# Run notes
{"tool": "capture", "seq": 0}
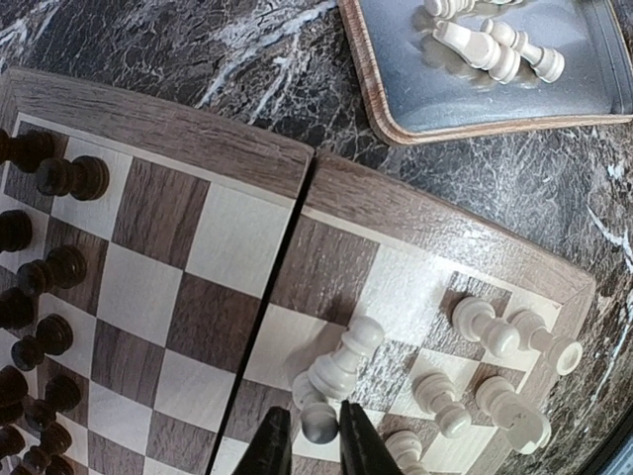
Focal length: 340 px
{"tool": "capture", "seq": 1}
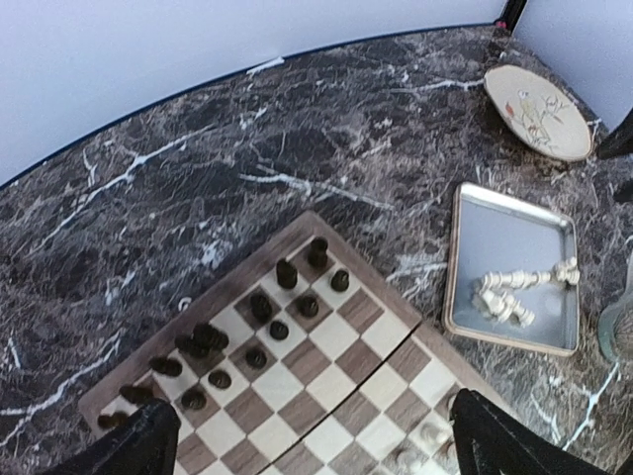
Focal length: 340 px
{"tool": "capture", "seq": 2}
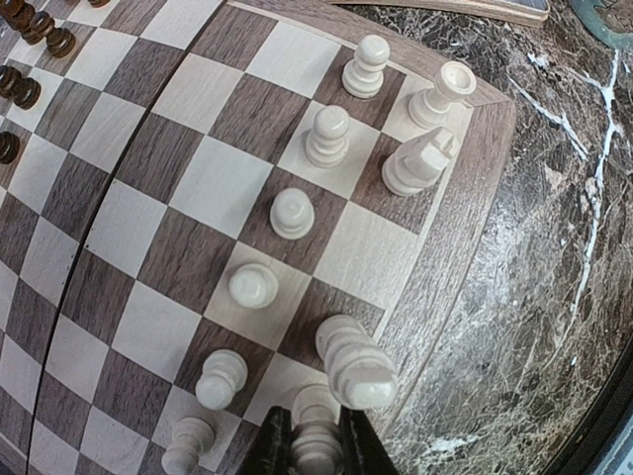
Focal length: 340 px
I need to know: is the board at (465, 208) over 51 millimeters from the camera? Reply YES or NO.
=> YES.
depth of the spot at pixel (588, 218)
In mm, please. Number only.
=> 153
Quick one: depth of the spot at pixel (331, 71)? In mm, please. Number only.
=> 126
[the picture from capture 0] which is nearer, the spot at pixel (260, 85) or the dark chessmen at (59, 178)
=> dark chessmen at (59, 178)
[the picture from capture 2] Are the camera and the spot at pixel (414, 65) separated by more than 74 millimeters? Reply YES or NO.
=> YES.
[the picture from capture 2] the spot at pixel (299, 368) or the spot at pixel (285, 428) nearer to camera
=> spot at pixel (285, 428)
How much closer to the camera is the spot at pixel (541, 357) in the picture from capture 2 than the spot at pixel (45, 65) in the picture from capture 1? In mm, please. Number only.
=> 147
